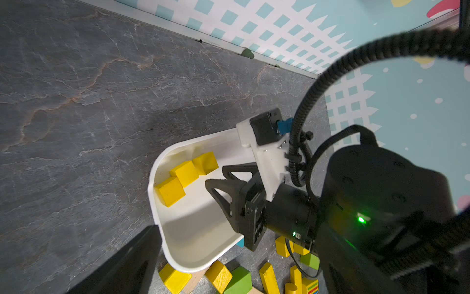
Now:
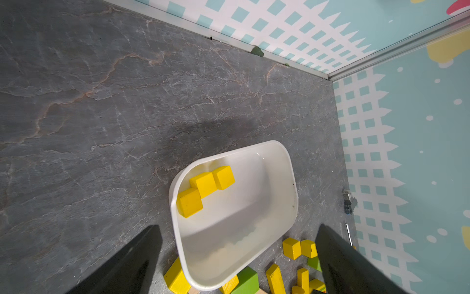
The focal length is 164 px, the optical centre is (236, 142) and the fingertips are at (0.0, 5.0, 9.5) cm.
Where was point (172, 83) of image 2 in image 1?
[161, 86]
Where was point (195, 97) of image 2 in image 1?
[186, 100]
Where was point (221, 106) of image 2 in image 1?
[211, 108]
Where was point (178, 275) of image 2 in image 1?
[173, 273]
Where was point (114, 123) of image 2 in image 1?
[103, 128]
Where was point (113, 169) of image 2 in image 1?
[103, 174]
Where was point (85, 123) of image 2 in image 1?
[72, 129]
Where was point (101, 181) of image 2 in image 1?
[90, 187]
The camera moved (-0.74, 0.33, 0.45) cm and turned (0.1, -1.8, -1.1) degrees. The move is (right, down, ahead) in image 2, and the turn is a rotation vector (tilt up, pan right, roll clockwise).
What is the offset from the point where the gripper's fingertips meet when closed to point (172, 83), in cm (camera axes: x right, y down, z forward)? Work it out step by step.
Same point in image 1: (161, 86)
Lens distortion: small
Without the rotation = (161, 86) rotated by (-0.1, 1.8, 1.1) degrees = (168, 86)
Parallax in x = 168 - 172 = -4 px, too small to triangulate
Estimated depth ≈ 28.0 cm
Right of the camera ≈ -11.1 cm
Down from the camera ≈ -9.5 cm
Offset = (right, down, depth) - fingertips = (-11.1, -9.5, 28.0) - (0.0, 5.0, 9.5) = (-11.1, -14.5, 18.5) cm
Between the fingers? no
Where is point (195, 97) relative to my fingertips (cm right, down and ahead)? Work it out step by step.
Same point in image 1: (186, 100)
Lens distortion: small
Without the rotation = (186, 100) rotated by (-0.1, 1.8, 1.1) degrees = (192, 100)
Parallax in x = 192 - 195 = -3 px, too small to triangulate
Estimated depth ≈ 30.2 cm
Right of the camera ≈ -7.6 cm
Down from the camera ≈ -7.7 cm
Offset = (right, down, depth) - fingertips = (-7.6, -7.7, 30.2) - (0.0, 5.0, 9.5) = (-7.6, -12.7, 20.7) cm
Between the fingers? no
